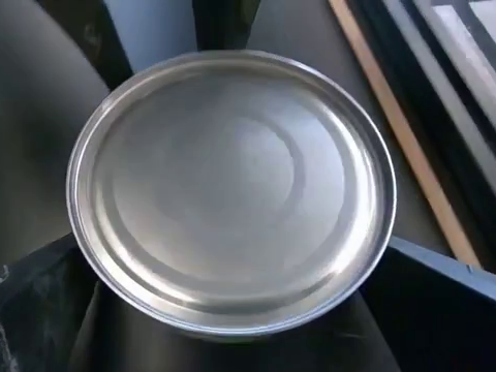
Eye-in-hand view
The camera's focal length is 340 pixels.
| the plain silver tin near x=233, y=190 aperture needed | 86 millimeters |
